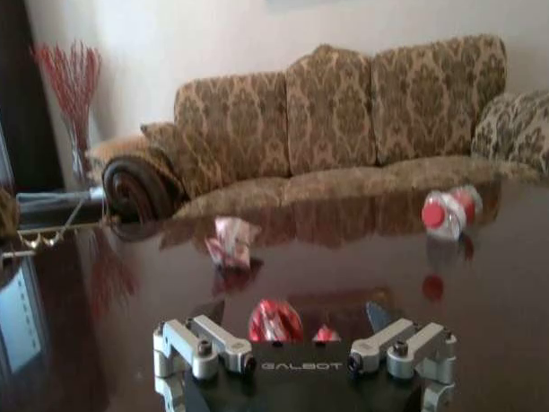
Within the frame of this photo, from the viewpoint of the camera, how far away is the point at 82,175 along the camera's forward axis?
211.0cm

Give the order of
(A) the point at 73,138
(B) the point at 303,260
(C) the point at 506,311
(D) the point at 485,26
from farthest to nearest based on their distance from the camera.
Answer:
(A) the point at 73,138
(D) the point at 485,26
(B) the point at 303,260
(C) the point at 506,311

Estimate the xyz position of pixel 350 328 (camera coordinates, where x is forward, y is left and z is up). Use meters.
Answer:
(0.304, -0.080, -0.097)

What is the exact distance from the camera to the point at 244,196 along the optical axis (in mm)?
1332

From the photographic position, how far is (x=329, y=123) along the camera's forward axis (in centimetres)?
175.5

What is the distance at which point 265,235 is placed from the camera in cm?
63.1

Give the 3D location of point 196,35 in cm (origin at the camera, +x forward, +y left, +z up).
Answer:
(209.2, 56.2, 91.5)

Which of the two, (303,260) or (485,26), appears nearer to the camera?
(303,260)

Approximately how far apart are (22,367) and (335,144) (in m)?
1.613

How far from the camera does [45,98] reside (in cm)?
225.8

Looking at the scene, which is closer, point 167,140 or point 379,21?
point 167,140

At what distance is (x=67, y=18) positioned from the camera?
2.177 meters

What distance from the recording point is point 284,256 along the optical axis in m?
0.511

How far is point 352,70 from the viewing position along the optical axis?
175.3 cm

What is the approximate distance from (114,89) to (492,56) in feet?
8.253

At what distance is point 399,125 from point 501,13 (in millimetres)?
927

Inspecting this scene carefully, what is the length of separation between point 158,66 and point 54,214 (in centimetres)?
107.6

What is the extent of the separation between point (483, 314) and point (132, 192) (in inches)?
53.67

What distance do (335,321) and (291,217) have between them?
0.409 m

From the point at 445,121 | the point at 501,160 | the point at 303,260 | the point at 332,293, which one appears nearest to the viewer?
the point at 332,293

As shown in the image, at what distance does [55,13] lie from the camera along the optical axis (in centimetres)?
218.1

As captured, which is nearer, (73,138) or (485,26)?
(485,26)

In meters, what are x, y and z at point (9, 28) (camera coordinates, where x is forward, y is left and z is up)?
(2.028, 1.827, 0.916)
